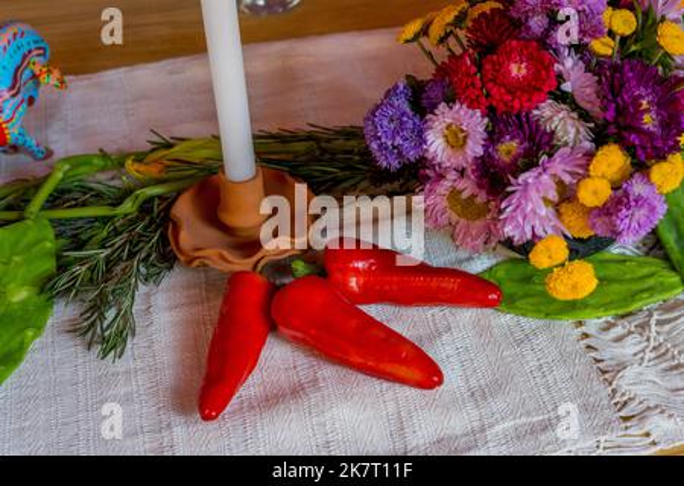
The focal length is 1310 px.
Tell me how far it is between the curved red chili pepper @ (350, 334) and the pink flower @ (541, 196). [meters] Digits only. 0.150
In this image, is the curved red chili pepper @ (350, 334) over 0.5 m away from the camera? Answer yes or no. yes
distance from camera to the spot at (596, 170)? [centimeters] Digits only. 81.1
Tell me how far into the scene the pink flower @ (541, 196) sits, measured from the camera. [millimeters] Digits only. 827
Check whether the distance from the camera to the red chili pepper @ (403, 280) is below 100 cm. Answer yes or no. yes
